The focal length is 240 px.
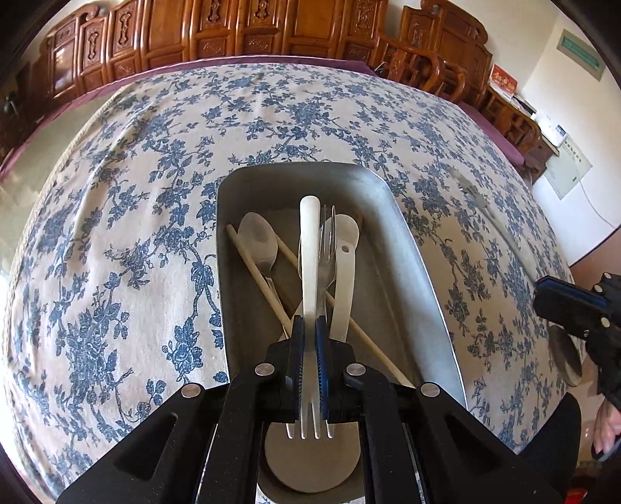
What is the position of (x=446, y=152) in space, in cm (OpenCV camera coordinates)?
(23.4, -19.1, 32.7)

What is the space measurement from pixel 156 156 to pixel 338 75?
0.451 m

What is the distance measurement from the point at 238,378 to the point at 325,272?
93mm

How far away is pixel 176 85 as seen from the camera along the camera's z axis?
1.058ft

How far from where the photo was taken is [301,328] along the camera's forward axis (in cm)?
11.1

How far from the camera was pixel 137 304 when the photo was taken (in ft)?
0.481

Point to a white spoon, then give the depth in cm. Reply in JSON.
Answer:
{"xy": [344, 264], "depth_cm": 15.9}

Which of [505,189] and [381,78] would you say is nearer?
[505,189]

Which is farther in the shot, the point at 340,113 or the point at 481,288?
the point at 340,113

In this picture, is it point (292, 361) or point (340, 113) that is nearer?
point (292, 361)

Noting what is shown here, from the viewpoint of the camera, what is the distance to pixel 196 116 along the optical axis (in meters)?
0.265

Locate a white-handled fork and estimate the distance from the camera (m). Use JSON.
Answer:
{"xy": [309, 252], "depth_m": 0.146}

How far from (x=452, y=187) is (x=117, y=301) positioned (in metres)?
0.406

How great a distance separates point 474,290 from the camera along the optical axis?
205 millimetres

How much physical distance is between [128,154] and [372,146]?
1.065ft

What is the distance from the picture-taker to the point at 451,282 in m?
0.205

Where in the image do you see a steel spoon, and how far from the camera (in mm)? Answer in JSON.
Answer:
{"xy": [259, 240], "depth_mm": 166}

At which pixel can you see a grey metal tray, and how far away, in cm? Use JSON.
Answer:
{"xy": [411, 240], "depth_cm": 14.7}

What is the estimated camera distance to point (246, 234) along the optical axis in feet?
0.547

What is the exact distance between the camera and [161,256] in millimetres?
168

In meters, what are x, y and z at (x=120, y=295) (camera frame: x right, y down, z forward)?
(-0.152, 0.025, 0.145)
